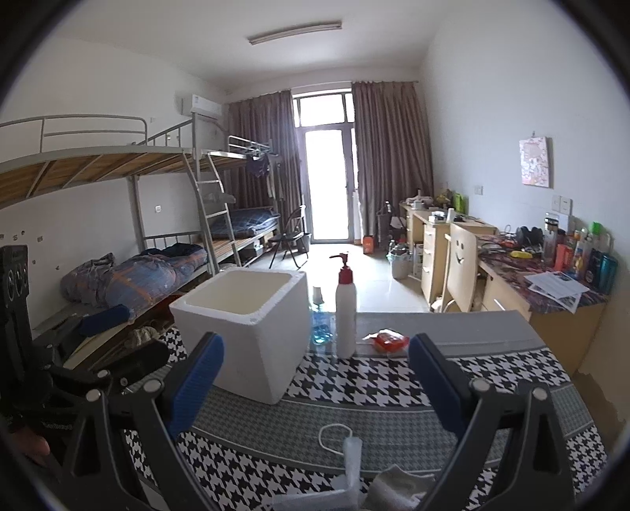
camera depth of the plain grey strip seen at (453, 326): 47.4 cm
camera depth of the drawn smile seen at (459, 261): 109.1 cm
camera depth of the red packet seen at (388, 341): 43.2 cm
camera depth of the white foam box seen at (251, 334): 27.7 cm
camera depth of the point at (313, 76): 302.3 cm
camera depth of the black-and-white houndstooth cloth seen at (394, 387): 34.6 cm
